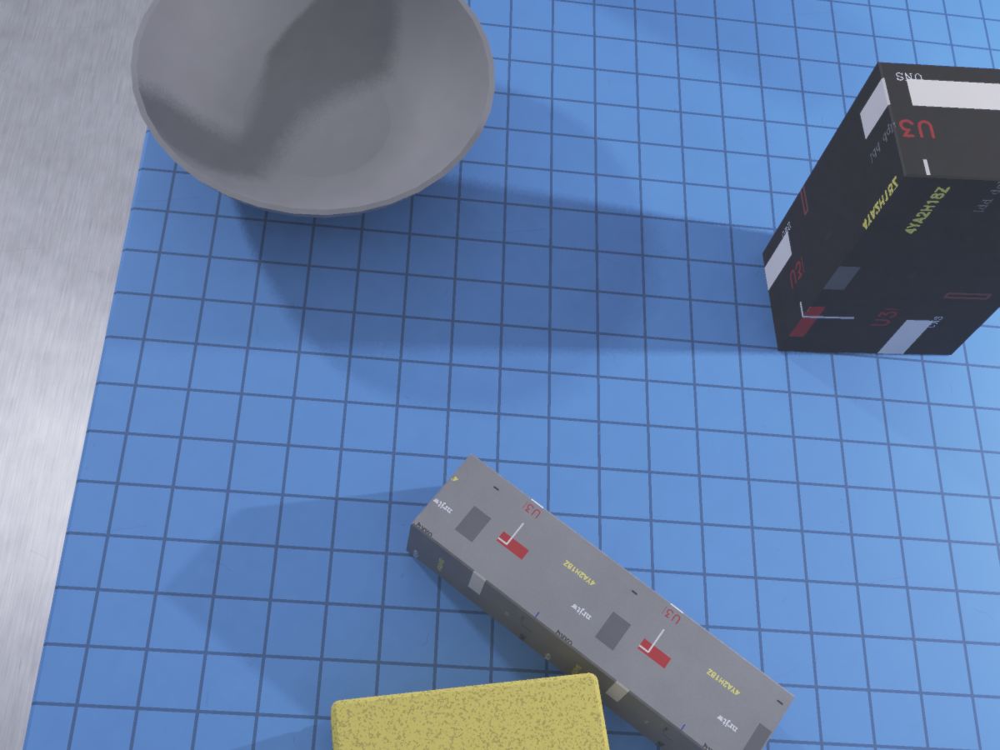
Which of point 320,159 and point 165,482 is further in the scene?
point 320,159

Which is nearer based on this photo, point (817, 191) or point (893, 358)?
point (817, 191)

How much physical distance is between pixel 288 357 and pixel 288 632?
0.449 feet

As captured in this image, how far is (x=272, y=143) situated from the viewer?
0.636 meters

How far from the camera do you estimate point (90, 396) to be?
4.658 ft

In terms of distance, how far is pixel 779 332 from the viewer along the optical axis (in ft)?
2.036

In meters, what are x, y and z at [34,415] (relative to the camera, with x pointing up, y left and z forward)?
(-0.048, 0.547, 1.400)

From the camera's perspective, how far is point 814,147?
68.7 cm

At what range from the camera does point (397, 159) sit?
0.640 metres

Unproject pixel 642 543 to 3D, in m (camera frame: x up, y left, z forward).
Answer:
(-0.080, -0.068, 0.566)

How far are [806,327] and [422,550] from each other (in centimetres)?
22.5

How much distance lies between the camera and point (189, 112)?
0.622 metres

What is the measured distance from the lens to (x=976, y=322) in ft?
1.975

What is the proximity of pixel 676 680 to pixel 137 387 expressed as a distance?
284 mm

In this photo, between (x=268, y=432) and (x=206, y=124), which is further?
(x=206, y=124)

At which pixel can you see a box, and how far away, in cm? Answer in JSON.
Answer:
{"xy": [896, 220], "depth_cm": 51.4}

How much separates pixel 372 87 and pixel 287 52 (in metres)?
0.051

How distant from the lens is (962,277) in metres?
0.561
